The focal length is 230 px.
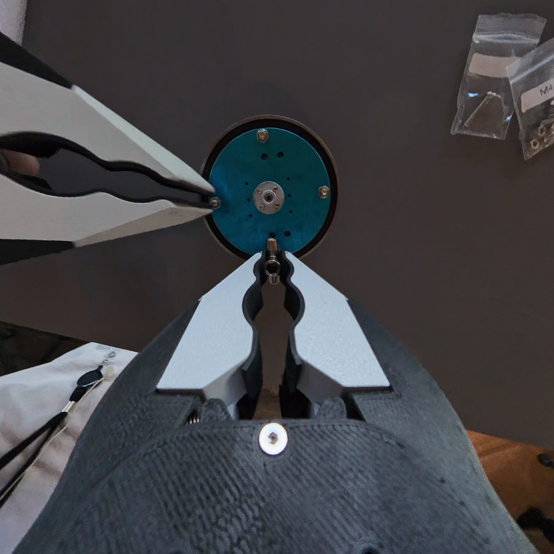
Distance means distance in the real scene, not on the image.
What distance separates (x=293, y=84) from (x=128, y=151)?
12.0 cm

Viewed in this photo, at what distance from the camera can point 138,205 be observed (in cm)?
10.7

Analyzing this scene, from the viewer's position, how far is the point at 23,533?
0.218 meters

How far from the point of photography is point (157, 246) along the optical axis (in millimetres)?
191

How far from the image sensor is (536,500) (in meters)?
1.988

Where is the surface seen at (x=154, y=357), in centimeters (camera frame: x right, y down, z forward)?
(-3.8, 2.5, 7.3)

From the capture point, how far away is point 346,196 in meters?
0.177

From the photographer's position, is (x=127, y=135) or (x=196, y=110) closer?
(x=127, y=135)

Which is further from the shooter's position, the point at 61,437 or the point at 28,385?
the point at 28,385

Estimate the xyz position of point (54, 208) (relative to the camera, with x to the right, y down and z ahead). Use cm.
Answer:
(-9.0, -2.8, 9.4)

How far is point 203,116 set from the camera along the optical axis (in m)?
0.162

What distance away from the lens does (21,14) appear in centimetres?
14.5

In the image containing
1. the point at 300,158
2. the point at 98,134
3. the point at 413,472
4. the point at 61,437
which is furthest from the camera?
the point at 61,437

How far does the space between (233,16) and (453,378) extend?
33.8 cm

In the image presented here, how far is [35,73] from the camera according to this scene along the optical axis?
8.3 cm

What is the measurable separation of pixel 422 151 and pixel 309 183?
0.300ft

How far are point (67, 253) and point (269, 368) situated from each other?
7.91 inches
